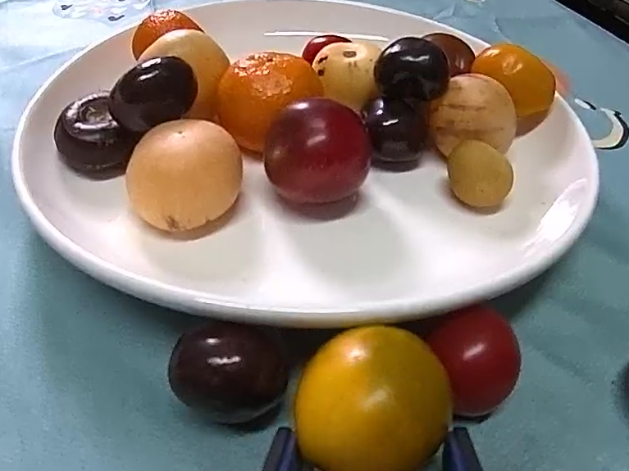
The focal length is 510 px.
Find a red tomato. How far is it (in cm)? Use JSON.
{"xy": [476, 361], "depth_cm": 13.1}
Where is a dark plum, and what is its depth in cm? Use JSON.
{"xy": [228, 372], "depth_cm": 12.0}
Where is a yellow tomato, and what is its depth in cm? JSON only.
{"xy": [370, 406], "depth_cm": 10.8}
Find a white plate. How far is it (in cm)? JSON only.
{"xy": [288, 283], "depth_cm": 16.4}
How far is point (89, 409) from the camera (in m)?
0.131
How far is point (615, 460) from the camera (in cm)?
14.4
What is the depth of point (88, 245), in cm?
14.7
